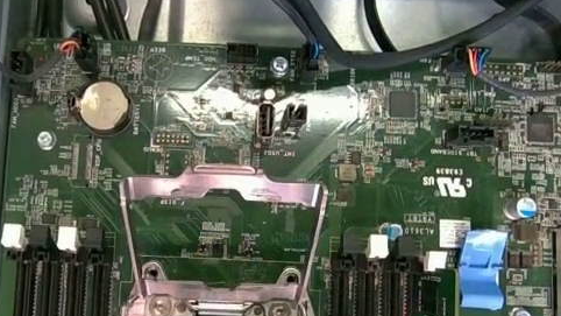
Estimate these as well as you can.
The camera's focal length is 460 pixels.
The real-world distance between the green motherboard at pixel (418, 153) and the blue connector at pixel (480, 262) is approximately 50 millimeters.
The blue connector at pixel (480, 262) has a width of 16 millimeters.
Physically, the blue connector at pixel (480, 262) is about 30 millimeters in length.
